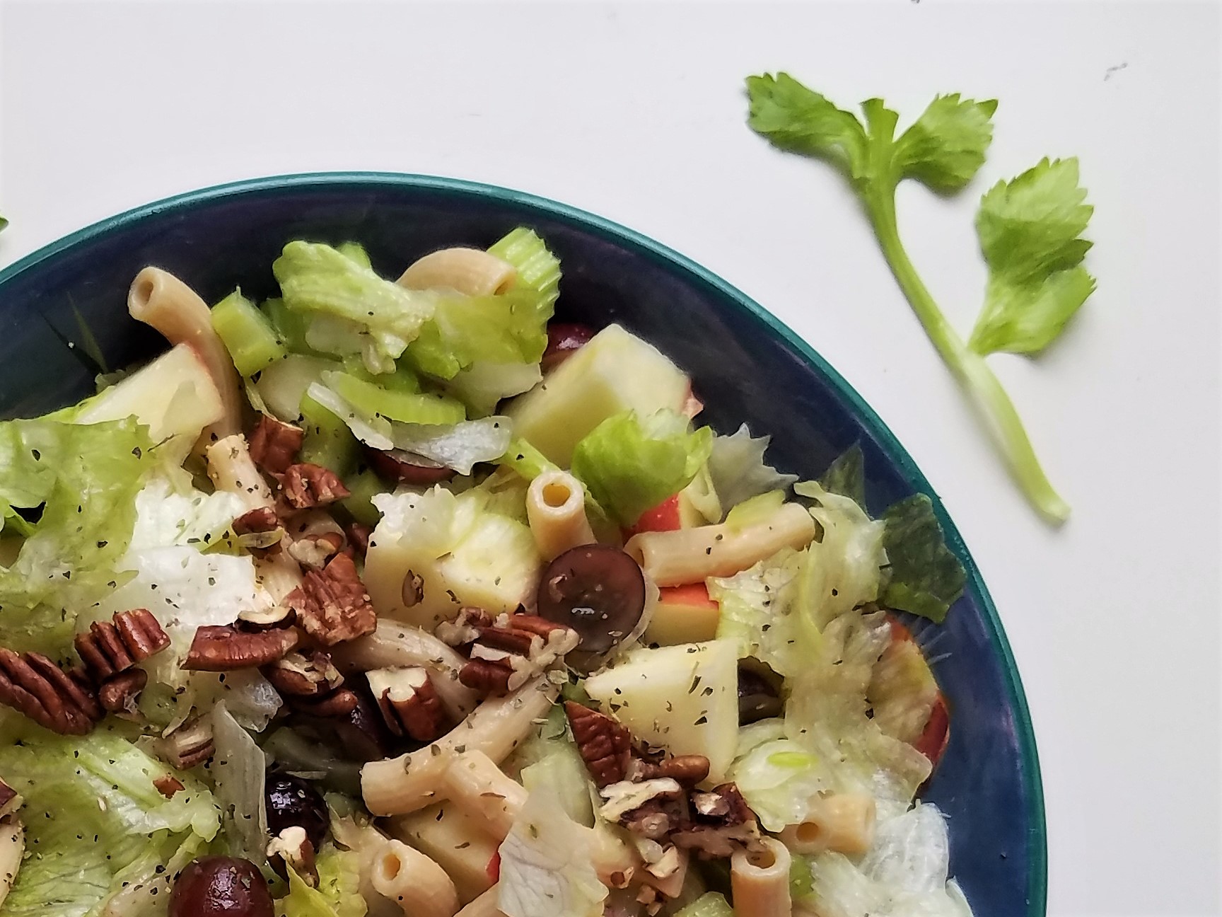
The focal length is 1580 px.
From the look of it, the curved pasta noodle @ 436,757 is 0.27 metres from the camera.
From the look of it, the chopped pecan piece @ 237,648 is 0.27 metres from the camera.
In real life, the chopped pecan piece @ 237,648 is about 0.02 metres long.
